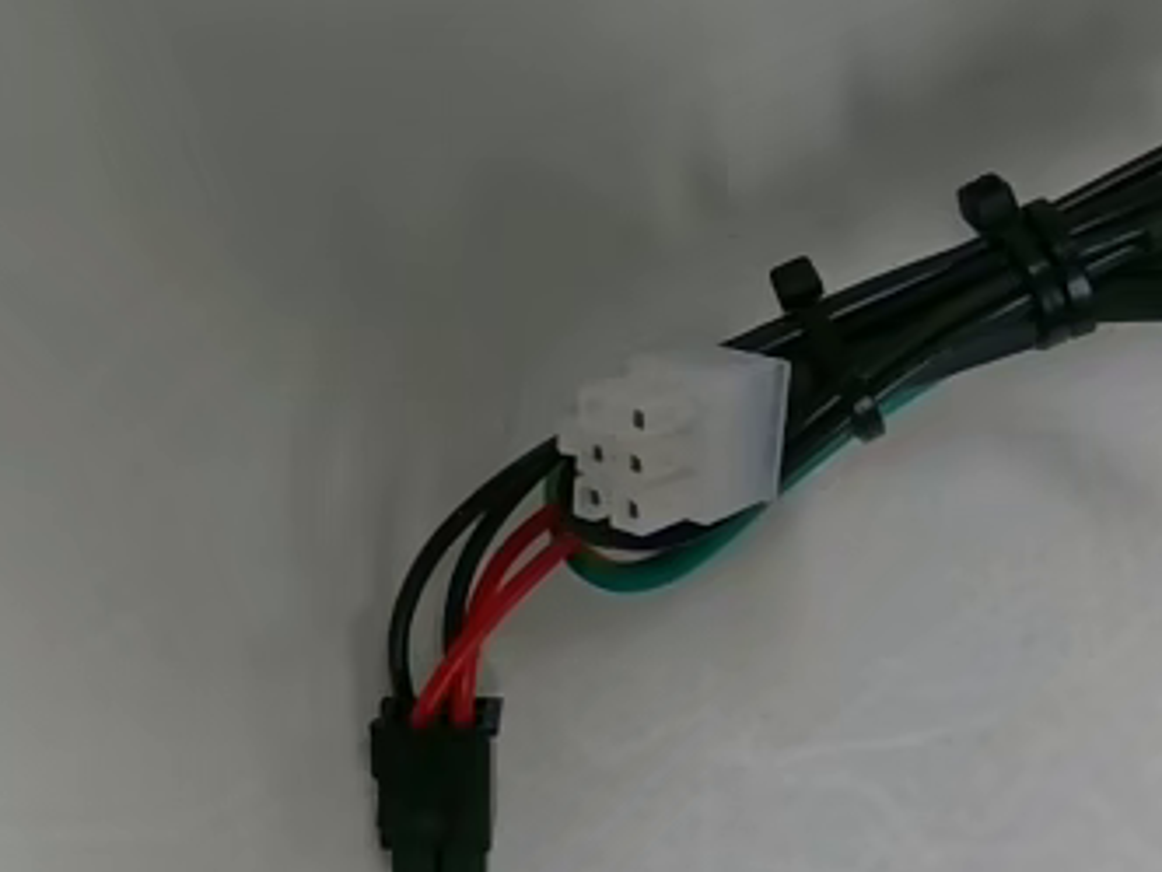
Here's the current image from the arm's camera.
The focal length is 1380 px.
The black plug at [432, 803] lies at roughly 15.3 cm from the camera.
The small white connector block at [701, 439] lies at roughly 12.3 cm from the camera.
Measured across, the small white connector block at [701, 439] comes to 2.0 cm.
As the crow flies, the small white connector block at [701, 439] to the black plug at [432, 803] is 5.6 cm.
